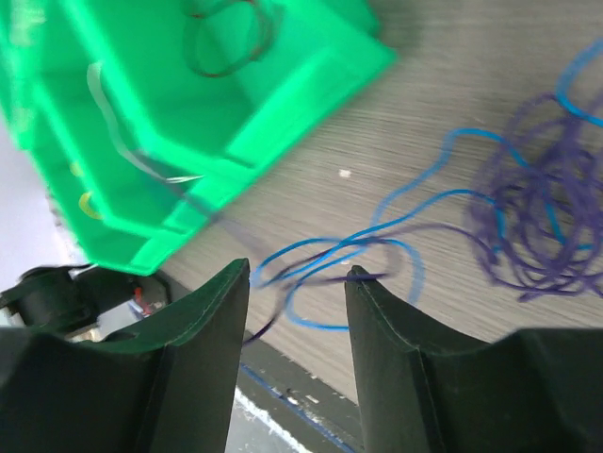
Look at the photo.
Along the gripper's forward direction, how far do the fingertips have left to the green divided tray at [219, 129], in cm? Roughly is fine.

10 centimetres

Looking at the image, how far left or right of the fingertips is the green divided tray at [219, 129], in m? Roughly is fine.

0.05 metres left

